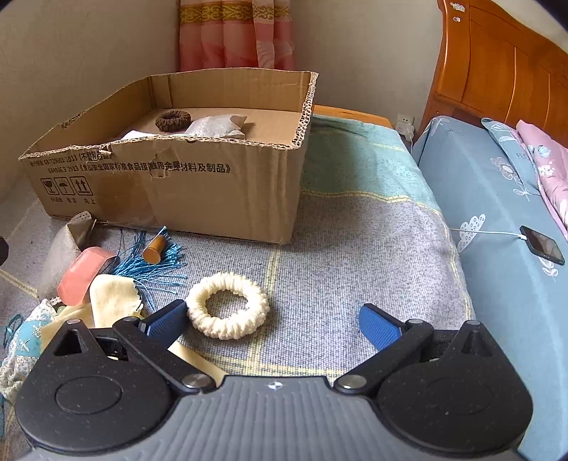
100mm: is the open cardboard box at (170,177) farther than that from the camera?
yes

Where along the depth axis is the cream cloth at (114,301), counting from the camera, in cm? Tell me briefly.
The depth of the cream cloth at (114,301) is 13.6cm.

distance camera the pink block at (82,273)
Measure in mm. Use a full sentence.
The camera is separated from the pink block at (82,273) by 136mm.

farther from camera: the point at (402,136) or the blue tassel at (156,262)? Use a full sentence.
When the point at (402,136) and the blue tassel at (156,262) are compared by camera distance, the farther is the point at (402,136).

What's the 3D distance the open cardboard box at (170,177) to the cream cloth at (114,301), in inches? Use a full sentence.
The straight-line distance between the open cardboard box at (170,177) and the cream cloth at (114,301) is 3.3in.

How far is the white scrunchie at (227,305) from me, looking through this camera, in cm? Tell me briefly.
The white scrunchie at (227,305) sits 15.3cm from the camera.

